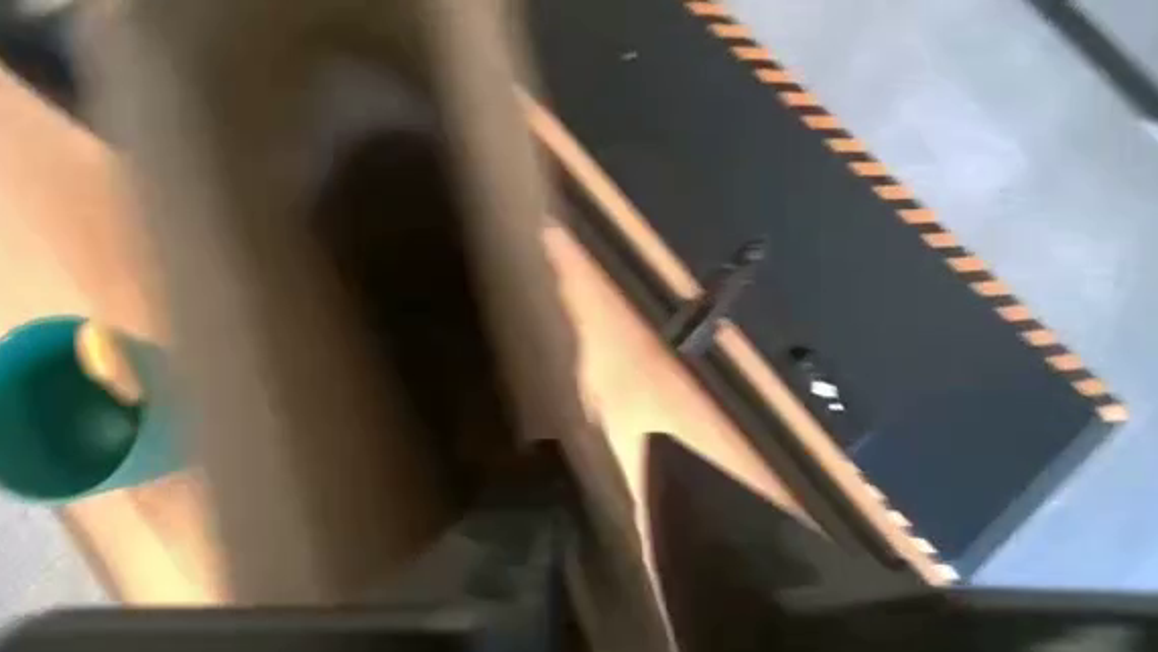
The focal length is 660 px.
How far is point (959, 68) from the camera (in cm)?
123.9
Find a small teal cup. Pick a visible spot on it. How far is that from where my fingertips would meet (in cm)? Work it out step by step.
Where the fingertips would meet: pixel (590, 477), depth: about 10.9 cm
Small teal cup: pixel (66, 445), depth: about 30.2 cm
Ahead = object depth - fingertip depth = 30.2 - 10.9 = 19.3 cm
Right of the fingertips: about -22.3 cm
Down from the fingertips: about 1.9 cm
Total distance = sqrt(ahead^2 + right^2 + down^2) = sqrt(19.3^2 + (-22.3)^2 + 1.9^2) = 29.6 cm
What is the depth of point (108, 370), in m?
0.20
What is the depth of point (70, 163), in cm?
38.7
